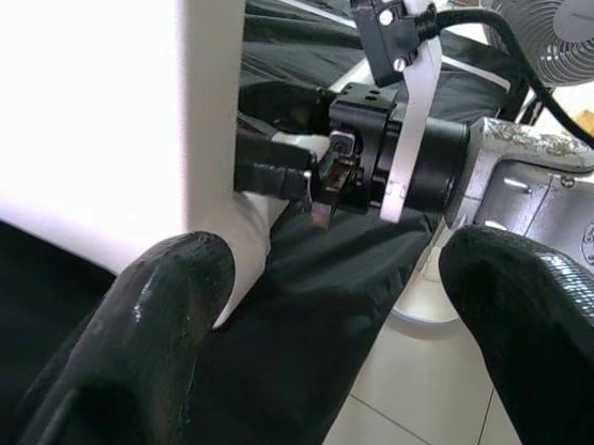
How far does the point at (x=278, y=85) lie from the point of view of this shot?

It's about 23.6 cm away.

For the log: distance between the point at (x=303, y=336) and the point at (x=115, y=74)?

About 15.9 cm.

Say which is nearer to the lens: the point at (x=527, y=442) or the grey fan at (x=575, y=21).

The point at (x=527, y=442) is nearer the lens.

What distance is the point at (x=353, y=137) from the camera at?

Depth: 21.2 cm.

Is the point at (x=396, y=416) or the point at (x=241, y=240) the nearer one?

Should be the point at (x=241, y=240).

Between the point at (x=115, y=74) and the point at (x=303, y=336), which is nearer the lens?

The point at (x=115, y=74), it seems.

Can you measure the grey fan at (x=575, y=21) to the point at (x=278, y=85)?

approx 65.4 cm

